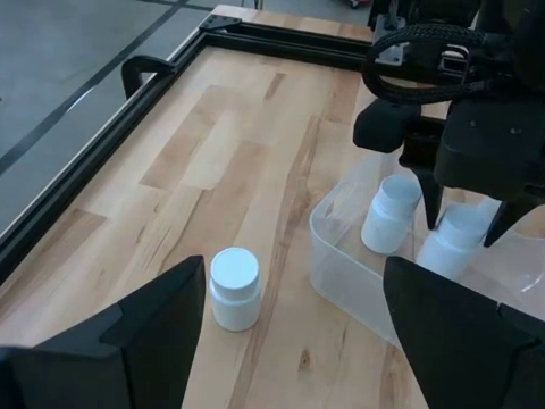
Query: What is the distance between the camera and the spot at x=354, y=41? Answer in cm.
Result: 68.2 cm
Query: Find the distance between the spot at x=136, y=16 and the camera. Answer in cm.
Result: 326.9 cm
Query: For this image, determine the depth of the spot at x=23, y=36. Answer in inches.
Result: 115.1 in
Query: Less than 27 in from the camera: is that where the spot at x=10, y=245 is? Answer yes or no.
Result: Yes
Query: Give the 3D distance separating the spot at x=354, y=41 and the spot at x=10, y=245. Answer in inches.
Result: 24.6 in
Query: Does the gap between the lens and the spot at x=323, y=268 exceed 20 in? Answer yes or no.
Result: No
